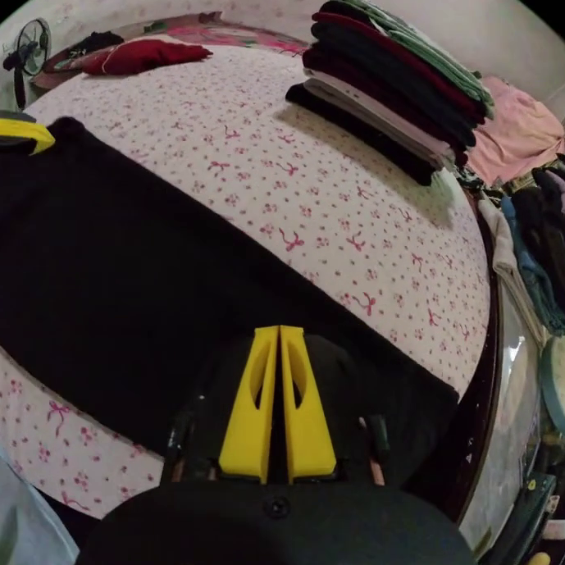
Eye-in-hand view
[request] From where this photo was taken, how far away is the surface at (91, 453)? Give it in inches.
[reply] It's about 4.9 in away.
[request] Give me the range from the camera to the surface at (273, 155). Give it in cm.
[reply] 35.4 cm from the camera.
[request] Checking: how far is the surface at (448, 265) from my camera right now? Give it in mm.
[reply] That's 387 mm.
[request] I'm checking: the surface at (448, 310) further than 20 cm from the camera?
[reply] yes
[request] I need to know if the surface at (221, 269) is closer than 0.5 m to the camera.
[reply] yes
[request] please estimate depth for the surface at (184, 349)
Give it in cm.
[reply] 18.8 cm from the camera.
